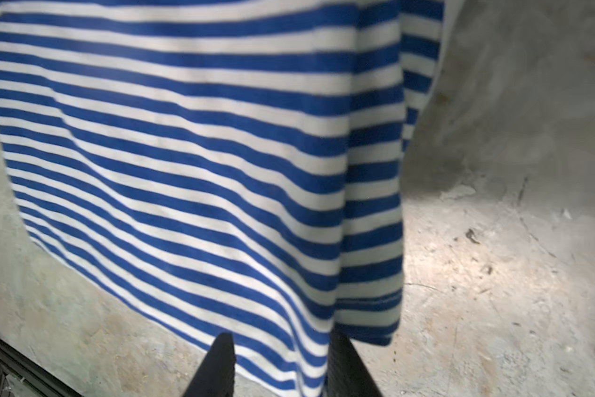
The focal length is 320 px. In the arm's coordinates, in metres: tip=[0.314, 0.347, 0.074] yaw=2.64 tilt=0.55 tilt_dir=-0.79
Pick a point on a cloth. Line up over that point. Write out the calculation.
Cloth: at (215, 32)
Going straight down, the gripper lands at: (293, 322)
Error right in the picture ≈ -0.029 m
Error up in the picture ≈ 0.084 m
Picture right, in the arm's axes = (cos(yaw), sin(yaw)) = (cos(2.64), sin(2.64)) = (-0.877, 0.481)
Picture up, in the arm's axes = (-sin(yaw), cos(yaw)) = (-0.481, -0.877)
Move = error right · picture right + error up · picture up = -0.029 · (-0.877, 0.481) + 0.084 · (-0.481, -0.877) = (-0.015, -0.088) m
Goal = tip + move = (0.314, 0.347) + (-0.015, -0.088) = (0.299, 0.259) m
Length of the move = √((-0.015)² + (-0.088)²) = 0.089 m
Lined up to begin with (within 0.02 m)? 0.089 ≥ 0.02, so no
